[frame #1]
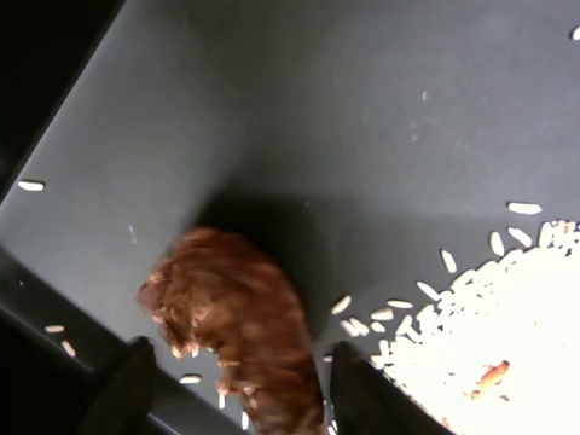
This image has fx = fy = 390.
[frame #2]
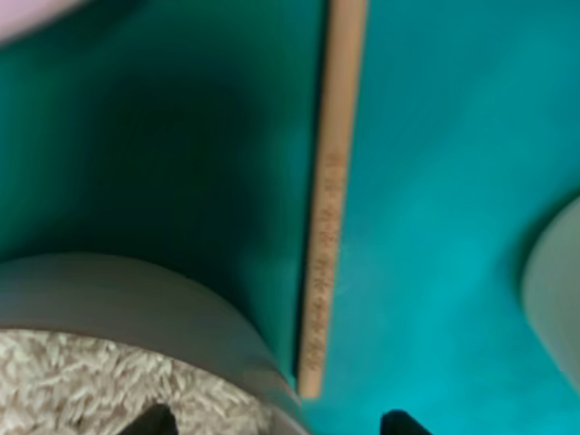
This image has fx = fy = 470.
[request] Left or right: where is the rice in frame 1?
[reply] Right.
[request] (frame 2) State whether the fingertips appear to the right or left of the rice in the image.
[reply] Right.
